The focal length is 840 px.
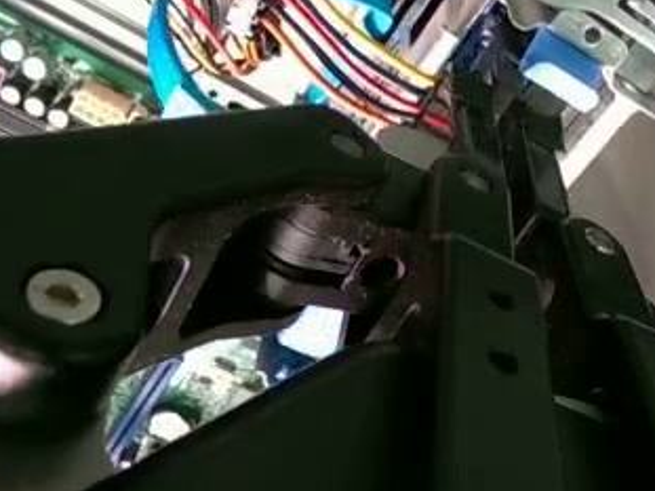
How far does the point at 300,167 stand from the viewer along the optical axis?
0.335 ft

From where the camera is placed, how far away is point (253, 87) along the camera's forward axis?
33.8cm

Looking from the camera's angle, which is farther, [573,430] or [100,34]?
[100,34]

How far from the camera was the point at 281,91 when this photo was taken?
0.338 meters

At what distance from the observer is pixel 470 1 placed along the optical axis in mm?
177

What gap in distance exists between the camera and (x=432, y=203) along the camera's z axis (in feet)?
0.360

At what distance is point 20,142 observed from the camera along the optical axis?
85 millimetres

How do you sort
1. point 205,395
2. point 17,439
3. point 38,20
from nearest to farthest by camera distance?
point 17,439 → point 38,20 → point 205,395

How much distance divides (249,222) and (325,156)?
0.041 ft

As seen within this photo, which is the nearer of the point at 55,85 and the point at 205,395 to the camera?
the point at 55,85

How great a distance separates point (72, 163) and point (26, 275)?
0.056 ft

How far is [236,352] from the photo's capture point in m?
0.411

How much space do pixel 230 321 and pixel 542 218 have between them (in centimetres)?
5.2

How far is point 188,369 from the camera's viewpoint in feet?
1.373

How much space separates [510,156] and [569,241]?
3.2 cm

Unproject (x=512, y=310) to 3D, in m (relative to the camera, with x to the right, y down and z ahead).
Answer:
(0.020, 0.007, 0.089)

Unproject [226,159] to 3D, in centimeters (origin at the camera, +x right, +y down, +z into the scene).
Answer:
(-1.1, -1.0, 9.7)

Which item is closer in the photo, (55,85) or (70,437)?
(70,437)

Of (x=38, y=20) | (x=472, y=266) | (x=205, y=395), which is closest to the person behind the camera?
(x=472, y=266)

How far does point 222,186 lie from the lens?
0.093m

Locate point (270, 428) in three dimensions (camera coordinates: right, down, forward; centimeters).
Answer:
(-0.5, 1.6, 7.4)

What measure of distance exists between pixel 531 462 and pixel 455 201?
46 millimetres

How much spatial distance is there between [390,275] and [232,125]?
0.030 meters
